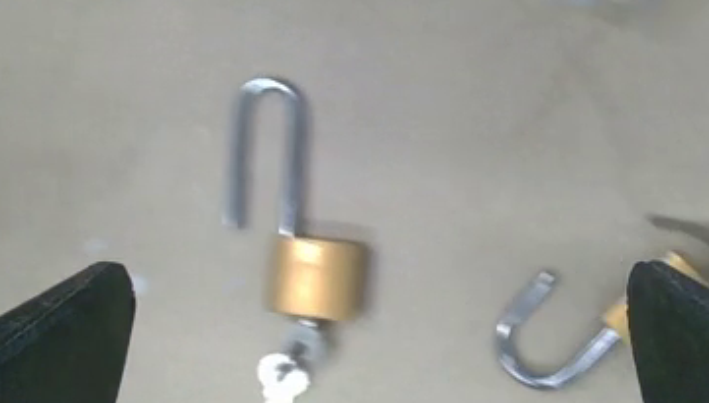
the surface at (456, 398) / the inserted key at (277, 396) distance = 6cm.
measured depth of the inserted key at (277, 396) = 30cm.
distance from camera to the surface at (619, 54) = 27cm.
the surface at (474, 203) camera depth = 28cm.
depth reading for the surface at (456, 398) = 29cm.
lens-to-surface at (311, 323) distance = 30cm.
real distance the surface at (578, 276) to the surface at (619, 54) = 7cm.
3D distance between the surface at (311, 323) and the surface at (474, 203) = 7cm.
